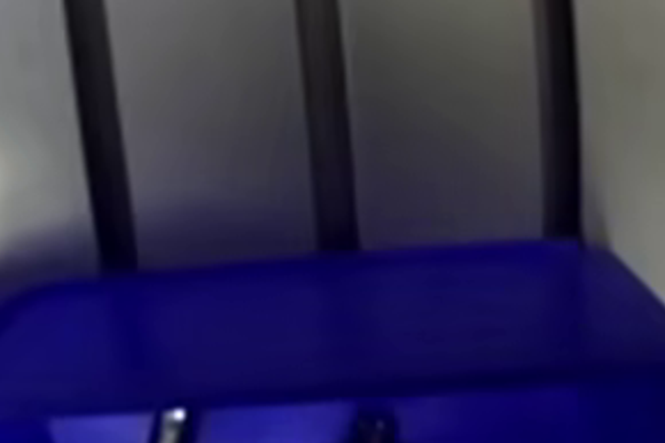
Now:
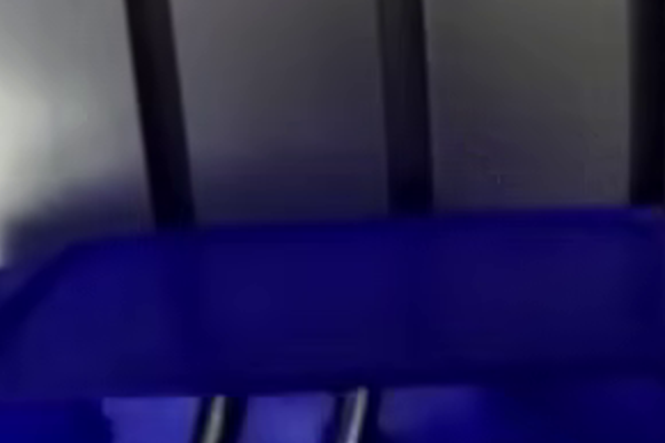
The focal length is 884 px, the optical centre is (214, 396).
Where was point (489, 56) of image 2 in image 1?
[407, 101]
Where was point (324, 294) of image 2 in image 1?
[247, 322]
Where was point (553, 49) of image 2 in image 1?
[467, 92]
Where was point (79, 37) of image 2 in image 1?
[29, 94]
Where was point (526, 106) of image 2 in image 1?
[443, 147]
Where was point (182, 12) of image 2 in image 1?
[123, 70]
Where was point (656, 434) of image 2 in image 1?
out of view
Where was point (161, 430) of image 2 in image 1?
out of view
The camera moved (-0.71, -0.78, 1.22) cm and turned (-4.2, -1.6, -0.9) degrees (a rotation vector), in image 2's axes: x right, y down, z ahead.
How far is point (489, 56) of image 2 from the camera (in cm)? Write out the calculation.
Match in image 1: (407, 101)
Lens distortion: too large to triangulate
Estimated depth ≈ 15.7 cm
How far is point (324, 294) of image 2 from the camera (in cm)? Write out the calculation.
Match in image 1: (247, 322)
Lens distortion: small
Corrected for the turn = (247, 322) rotated by (4.2, 1.6, 0.9) degrees = (274, 257)
Shift in x = 274 − 324 = -50 px
Pixels from centre = 274 − 214 = 60 px
Depth = (focal length × move right − pixels from centre × move ahead) ÷ shift = (884 × (-0.71) − 60 × 1.22) ÷ (-50) = (-627.64 − 73.2) ÷ (-50) = -700.84 ÷ (-50) = 14.0 cm
